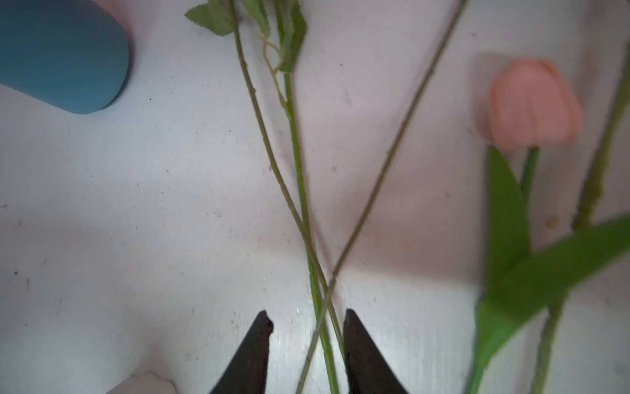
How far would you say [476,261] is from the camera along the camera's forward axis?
0.455 feet

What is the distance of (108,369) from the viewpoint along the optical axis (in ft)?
0.69

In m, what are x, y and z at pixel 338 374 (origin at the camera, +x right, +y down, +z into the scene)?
(0.024, 0.117, 0.155)

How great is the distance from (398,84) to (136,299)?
28.3cm

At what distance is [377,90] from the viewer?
0.530 ft

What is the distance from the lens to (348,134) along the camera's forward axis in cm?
16.5

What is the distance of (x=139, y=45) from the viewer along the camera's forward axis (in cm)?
22.4

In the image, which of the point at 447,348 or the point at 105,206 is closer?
the point at 447,348

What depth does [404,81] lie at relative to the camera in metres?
0.16

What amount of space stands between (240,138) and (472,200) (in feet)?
0.58

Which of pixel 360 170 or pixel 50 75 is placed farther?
pixel 50 75

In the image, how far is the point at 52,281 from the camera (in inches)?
9.29

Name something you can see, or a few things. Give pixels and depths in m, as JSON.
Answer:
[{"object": "peach tulip", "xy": [535, 102], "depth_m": 0.113}]

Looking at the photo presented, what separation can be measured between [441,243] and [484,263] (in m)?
0.03

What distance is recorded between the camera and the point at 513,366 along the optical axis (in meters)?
0.13

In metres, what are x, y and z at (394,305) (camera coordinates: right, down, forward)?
(0.061, 0.069, 0.150)

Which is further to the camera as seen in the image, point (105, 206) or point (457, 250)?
point (105, 206)

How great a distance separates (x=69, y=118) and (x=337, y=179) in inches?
11.95
